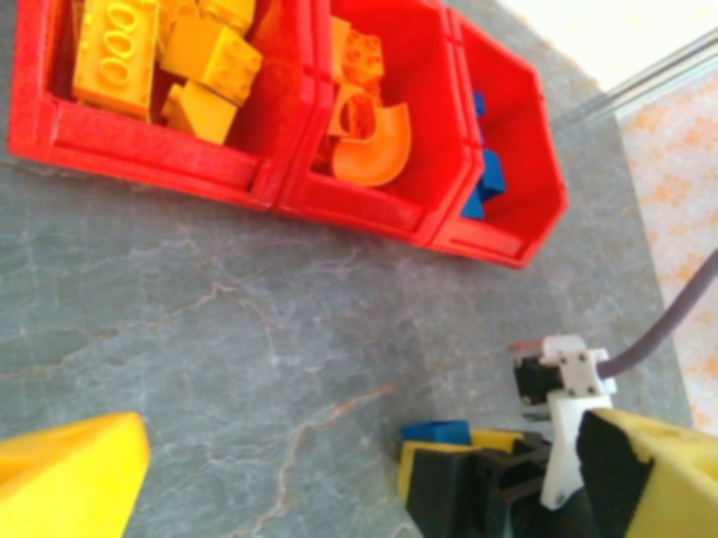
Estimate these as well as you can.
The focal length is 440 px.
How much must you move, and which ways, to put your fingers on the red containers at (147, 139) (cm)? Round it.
You'd move 10 centimetres to the left, 4 centimetres up and 14 centimetres forward.
